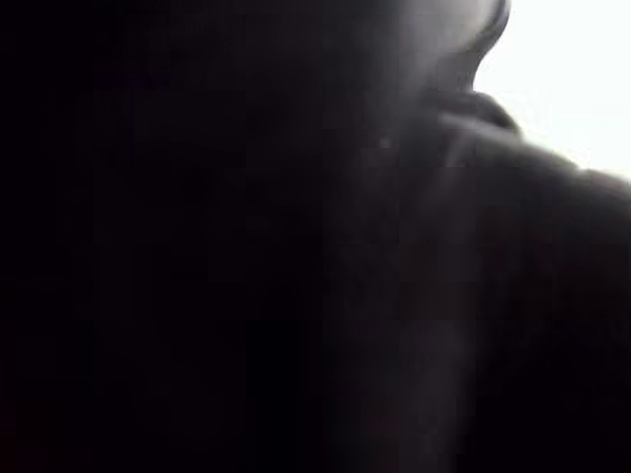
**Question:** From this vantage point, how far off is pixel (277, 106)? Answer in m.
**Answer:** 0.08

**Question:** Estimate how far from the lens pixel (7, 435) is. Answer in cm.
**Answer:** 4

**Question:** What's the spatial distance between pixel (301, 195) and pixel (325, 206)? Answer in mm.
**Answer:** 5

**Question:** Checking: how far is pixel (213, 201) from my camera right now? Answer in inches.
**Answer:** 2

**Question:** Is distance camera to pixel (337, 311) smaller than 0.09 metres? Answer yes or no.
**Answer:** yes

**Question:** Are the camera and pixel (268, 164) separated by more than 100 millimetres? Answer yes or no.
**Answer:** no

